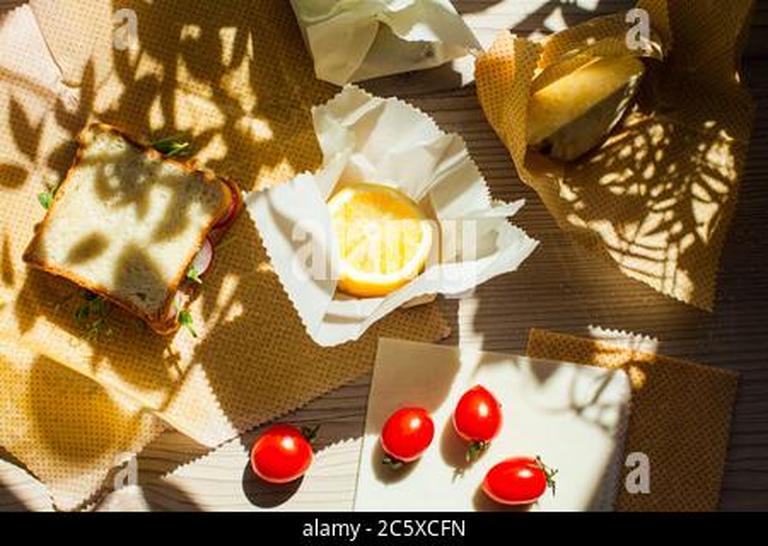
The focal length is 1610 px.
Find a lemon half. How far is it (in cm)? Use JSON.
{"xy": [378, 239], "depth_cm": 95.7}
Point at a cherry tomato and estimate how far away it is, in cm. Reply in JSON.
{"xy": [478, 418], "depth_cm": 95.8}
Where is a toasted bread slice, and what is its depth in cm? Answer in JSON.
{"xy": [128, 224], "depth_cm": 96.6}
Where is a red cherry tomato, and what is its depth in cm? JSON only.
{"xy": [519, 482], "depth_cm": 95.7}
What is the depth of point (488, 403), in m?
0.963
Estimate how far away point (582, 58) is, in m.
0.970
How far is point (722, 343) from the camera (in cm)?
99.7
